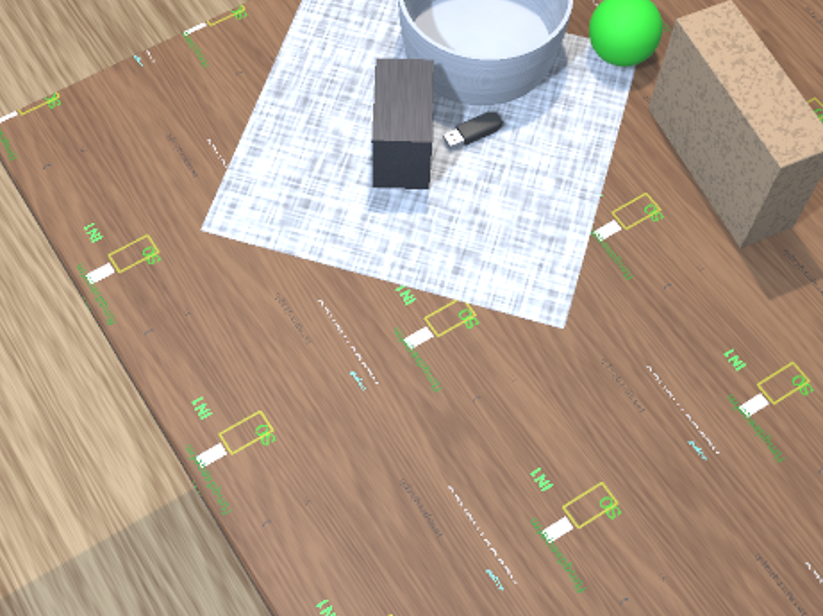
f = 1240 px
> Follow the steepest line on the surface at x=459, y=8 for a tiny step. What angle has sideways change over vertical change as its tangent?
around 90 deg
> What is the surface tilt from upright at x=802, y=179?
around 0 deg
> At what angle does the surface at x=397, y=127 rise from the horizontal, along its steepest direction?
around 0 deg
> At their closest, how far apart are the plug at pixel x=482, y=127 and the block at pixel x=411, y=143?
around 0.9 cm
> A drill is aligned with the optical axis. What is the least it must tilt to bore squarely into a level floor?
around 28 deg
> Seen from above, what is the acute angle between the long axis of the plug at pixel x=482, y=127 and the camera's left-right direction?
around 29 deg
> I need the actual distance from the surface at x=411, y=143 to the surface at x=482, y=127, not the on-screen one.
around 8.9 cm
